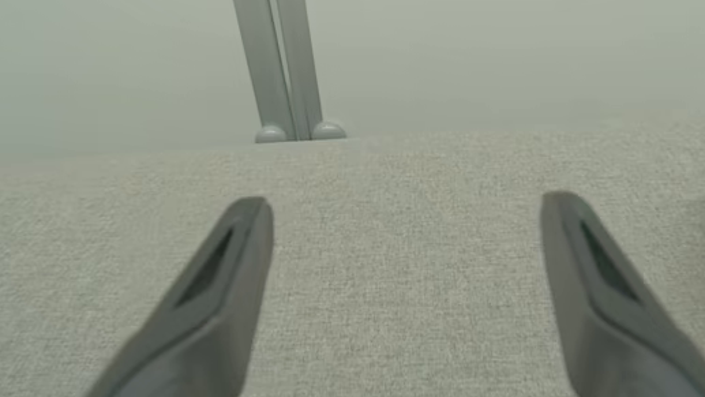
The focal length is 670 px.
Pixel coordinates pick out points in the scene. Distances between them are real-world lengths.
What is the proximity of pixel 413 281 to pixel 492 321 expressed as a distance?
45 millimetres

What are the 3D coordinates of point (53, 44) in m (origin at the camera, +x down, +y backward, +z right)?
(-0.174, -0.766, -0.336)

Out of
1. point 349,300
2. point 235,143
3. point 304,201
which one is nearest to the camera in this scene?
point 349,300

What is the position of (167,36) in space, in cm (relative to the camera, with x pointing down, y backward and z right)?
(-18.0, -74.8, -20.4)

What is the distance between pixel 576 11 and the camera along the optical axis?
0.683 meters

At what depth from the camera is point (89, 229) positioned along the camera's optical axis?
405mm

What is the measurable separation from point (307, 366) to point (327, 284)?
52 millimetres

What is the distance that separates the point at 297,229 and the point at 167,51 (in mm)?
456

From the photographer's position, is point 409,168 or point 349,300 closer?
point 349,300

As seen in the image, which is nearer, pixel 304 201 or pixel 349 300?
pixel 349 300

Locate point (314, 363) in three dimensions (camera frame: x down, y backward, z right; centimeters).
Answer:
(7.0, -29.2, -1.5)

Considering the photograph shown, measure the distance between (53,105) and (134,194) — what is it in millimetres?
443

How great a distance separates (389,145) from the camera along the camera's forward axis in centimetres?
46.0

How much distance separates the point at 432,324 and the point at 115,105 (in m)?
0.612

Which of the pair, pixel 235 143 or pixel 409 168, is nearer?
pixel 409 168

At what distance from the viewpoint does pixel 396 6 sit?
70.2 centimetres

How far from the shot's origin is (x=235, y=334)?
0.088m

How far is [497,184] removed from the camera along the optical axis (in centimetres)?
39.6

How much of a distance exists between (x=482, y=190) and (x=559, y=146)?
7.5cm

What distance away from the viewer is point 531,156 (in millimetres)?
423

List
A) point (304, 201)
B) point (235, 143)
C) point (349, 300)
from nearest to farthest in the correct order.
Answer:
point (349, 300), point (304, 201), point (235, 143)

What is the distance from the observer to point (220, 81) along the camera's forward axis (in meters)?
0.770

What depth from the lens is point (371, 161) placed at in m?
0.439
